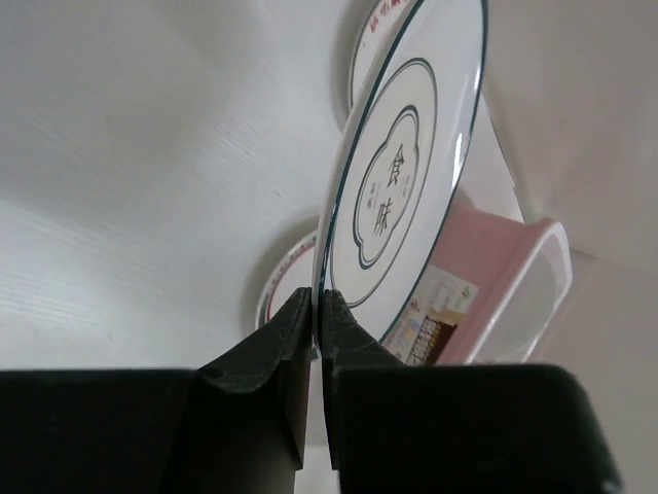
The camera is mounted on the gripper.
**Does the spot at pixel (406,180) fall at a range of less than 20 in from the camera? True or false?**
true

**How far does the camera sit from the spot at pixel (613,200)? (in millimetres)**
607 mm

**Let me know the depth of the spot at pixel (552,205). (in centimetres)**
74.8 cm

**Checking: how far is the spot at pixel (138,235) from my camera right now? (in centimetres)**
29.0 cm

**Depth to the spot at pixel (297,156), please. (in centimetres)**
36.2 cm

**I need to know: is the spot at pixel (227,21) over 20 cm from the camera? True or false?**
true

